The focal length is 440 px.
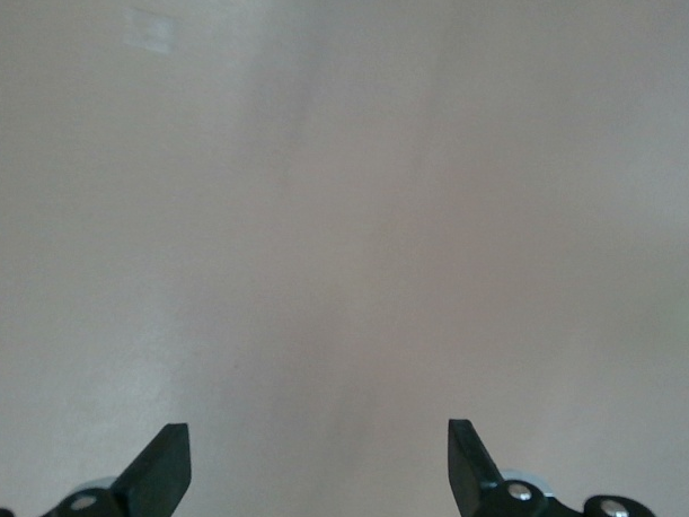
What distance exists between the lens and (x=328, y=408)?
37.0 cm

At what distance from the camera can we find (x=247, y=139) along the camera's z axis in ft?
1.040

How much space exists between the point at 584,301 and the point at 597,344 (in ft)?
0.162

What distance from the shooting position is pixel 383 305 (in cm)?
36.4

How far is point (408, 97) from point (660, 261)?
30.2cm

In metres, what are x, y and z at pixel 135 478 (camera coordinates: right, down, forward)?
(-0.056, 0.058, 0.115)

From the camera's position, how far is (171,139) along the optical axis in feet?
1.003

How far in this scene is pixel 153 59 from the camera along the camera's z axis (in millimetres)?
294

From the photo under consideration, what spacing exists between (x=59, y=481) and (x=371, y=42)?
40.6 centimetres

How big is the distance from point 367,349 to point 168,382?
0.159 m

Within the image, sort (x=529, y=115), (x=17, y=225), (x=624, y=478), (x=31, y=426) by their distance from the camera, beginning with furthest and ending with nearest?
(x=624, y=478)
(x=529, y=115)
(x=31, y=426)
(x=17, y=225)

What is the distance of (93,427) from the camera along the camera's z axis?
32.8 centimetres

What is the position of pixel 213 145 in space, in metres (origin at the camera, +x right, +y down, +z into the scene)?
(-0.093, -0.081, 0.312)

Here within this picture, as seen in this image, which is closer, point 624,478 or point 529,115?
point 529,115

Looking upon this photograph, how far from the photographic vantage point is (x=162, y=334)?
32.8 cm

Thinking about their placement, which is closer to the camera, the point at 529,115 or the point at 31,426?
the point at 31,426

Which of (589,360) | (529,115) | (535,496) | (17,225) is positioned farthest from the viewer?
(589,360)

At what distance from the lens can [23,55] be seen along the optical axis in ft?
0.910

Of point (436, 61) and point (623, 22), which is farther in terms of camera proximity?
point (623, 22)

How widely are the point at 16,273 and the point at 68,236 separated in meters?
0.042

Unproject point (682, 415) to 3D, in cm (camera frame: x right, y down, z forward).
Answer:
(37.1, 17.3, 46.9)

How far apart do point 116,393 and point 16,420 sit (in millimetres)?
69

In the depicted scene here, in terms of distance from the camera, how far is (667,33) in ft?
1.245
